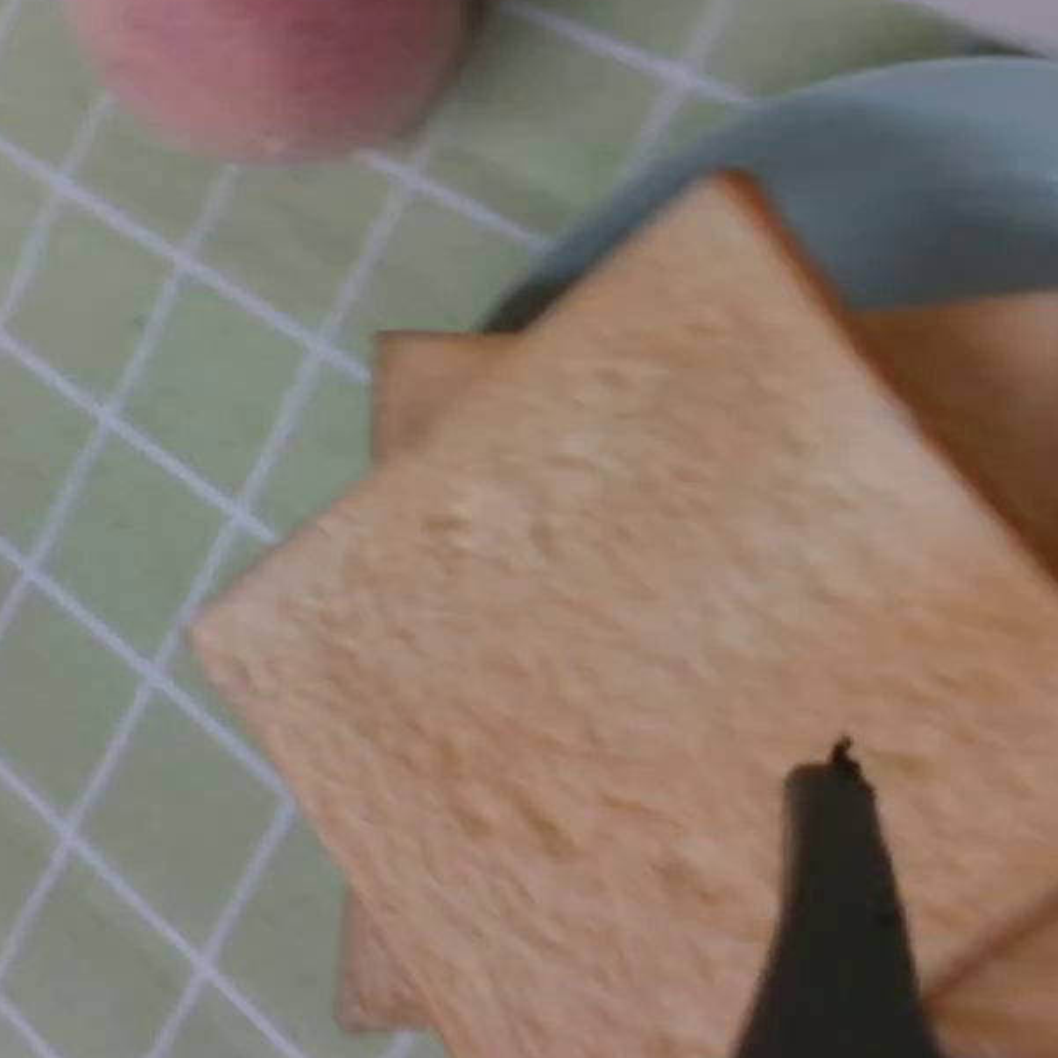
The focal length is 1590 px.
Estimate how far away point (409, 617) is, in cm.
25.1
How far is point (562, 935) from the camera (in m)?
0.234
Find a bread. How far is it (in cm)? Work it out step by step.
Pixel: (587, 622)
Edges: (408, 971), (968, 485)
Apparent span = sqrt((968 - 408)^2 + (971 - 485)^2) = 741 px
True span ≈ 11.0 cm
Distance from the camera = focal length * true span / apparent span = 1590 * 11.0 / 741 = 23.6 cm
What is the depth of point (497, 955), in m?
0.237
